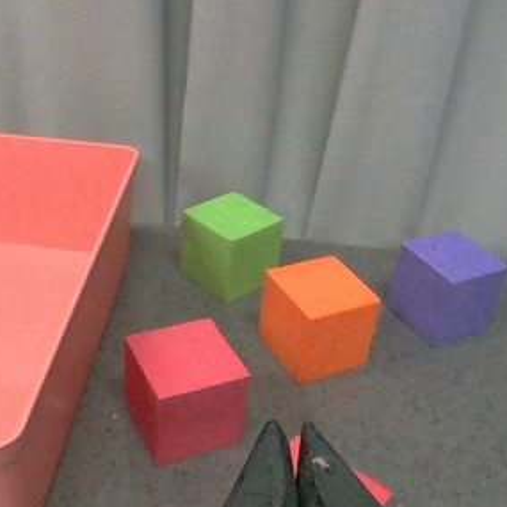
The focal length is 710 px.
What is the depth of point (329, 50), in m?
0.583
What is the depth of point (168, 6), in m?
0.580
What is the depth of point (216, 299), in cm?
59.0
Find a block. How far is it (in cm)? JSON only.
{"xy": [185, 378], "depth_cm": 41.9}
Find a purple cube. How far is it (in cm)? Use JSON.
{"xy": [447, 285], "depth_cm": 52.8}
